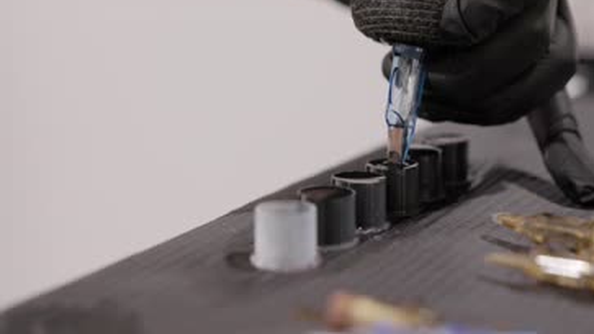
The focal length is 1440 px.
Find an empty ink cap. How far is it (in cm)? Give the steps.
Location: (285, 236)
Edge pixels: (283, 270), (285, 200)
Span in the image = sqrt((285 - 283)**2 + (270 - 200)**2) = 70 px
Real span ~ 1.4 cm
Distance from the camera = focal length * real span / span in the image = 1440 * 1.4 / 70 = 28.8 cm
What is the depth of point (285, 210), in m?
0.28
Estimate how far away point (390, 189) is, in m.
0.32
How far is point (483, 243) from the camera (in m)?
0.31
